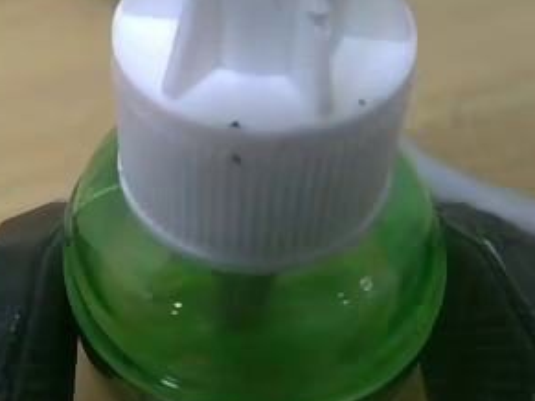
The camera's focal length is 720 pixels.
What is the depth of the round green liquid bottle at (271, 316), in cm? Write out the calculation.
Real span ≈ 3.8 cm
Opposite edges: (71, 301), (430, 328)
Span in the image = √((430 − 71)² + (328 − 301)²) = 360 px
Distance from the camera = focal length × real span / span in the image = 720 × 3.8 / 360 = 7.6 cm
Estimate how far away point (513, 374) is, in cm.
6.7
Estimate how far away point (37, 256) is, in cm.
7.5
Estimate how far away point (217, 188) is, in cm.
6.0
